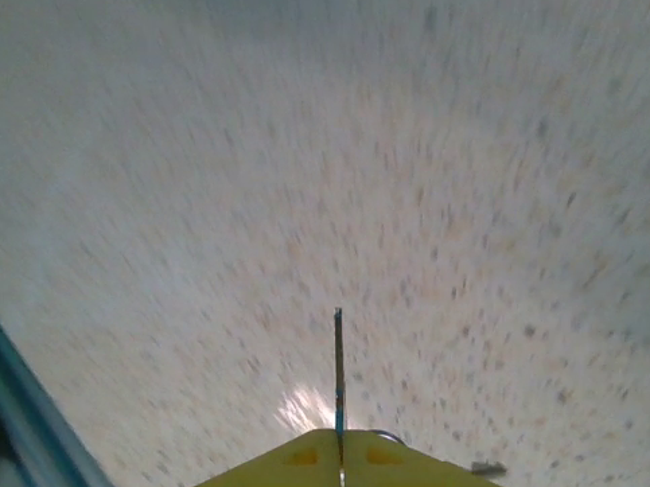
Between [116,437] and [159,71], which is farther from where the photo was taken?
[159,71]

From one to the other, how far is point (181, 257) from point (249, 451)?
0.107 m

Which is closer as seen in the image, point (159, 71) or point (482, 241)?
point (482, 241)

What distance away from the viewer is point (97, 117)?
34.4 cm

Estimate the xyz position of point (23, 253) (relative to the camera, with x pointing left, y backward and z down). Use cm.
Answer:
(20.7, -36.3, 0.7)

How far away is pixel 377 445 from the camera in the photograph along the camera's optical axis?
0.269 ft

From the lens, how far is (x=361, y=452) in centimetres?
7.9

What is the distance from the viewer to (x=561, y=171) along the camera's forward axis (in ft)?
0.614

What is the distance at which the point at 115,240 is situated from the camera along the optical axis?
0.313m

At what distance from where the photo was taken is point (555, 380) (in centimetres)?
17.6

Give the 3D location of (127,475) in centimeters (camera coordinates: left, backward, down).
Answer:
(10.4, -27.4, 12.2)

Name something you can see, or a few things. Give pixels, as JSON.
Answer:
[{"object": "slim silvery metal key", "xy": [338, 365]}]

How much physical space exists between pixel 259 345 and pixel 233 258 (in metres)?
0.046

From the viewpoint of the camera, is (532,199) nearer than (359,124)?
Yes

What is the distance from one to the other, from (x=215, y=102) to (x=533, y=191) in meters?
0.175

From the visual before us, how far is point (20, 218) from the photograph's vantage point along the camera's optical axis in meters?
0.373

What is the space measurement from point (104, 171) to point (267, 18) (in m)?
0.139

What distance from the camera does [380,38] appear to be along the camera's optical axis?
23.9 cm
